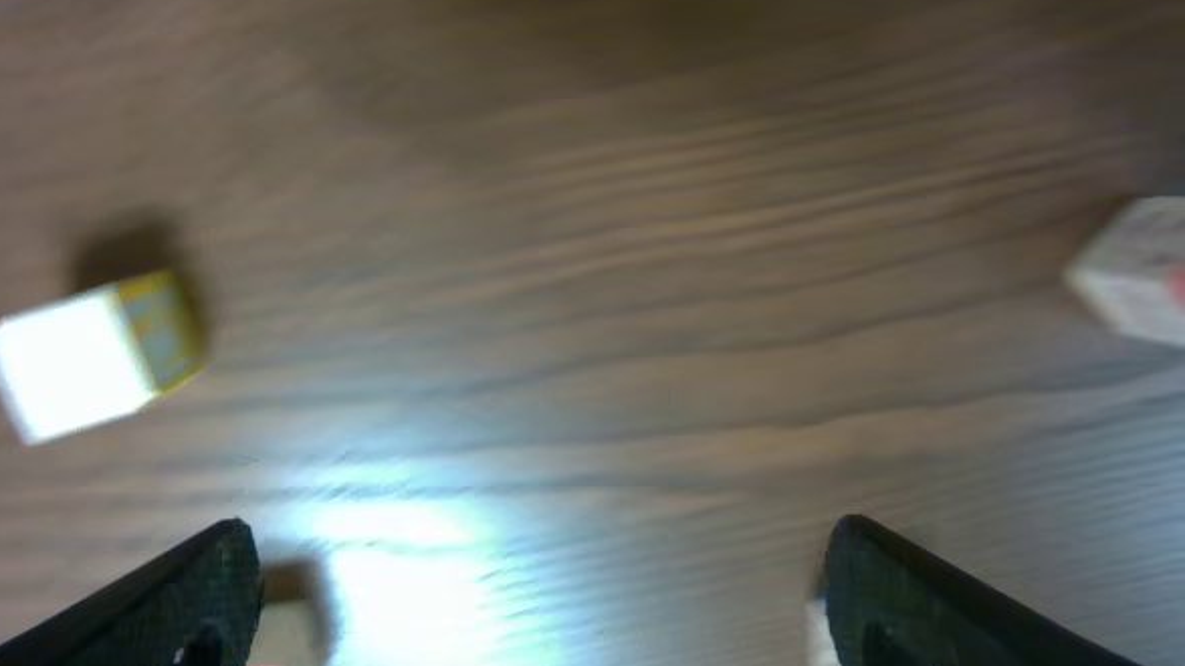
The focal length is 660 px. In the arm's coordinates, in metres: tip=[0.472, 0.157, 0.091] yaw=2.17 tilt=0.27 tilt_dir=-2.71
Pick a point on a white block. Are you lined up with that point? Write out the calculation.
White block: pixel (1129, 269)
Going straight down, the gripper lands at: (518, 392)
Offset right in the picture ≈ 0.165 m
Offset up in the picture ≈ 0.038 m
Picture right, in the arm's axes = (cos(yaw), sin(yaw)) = (cos(2.17), sin(2.17)) = (-0.564, 0.826)
Picture up, in the arm's axes = (-sin(yaw), cos(yaw)) = (-0.826, -0.564)
Move = offset right × picture right + offset up × picture up = 0.165 × (-0.564, 0.826) + 0.038 × (-0.826, -0.564) = (-0.124, 0.115) m
Goal = tip + move = (0.472, 0.157) + (-0.124, 0.115) = (0.348, 0.272) m
Distance to move = √((-0.124)² + 0.115²) = 0.169 m
Lined up (within 0.02 m)? 0.169 ≥ 0.02, so no
